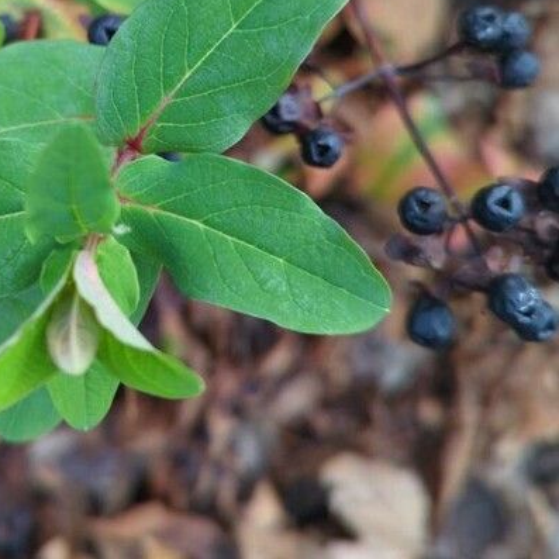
Width across the red plant stem @ <407, 116>, please.
=> 0.002 m
Quick one: depth of the green leaf @ <230, 28>?
=> 0.272 m
Range to the brown dried leaf @ <409, 0>?
=> 0.490 m
